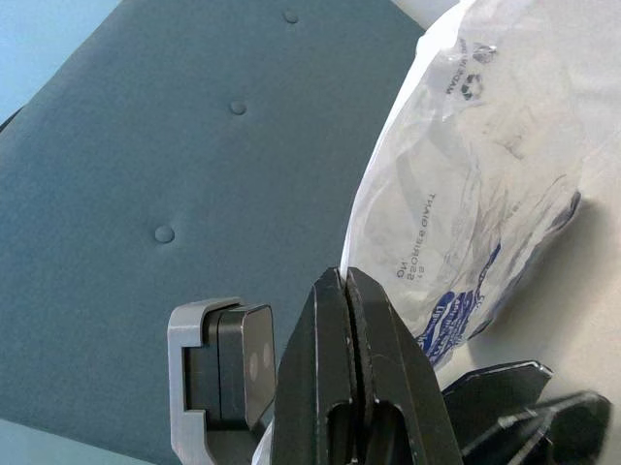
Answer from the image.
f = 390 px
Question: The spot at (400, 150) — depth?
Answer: approximately 112 millimeters

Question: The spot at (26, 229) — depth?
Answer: approximately 439 millimeters

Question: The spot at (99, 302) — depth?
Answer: approximately 445 millimeters

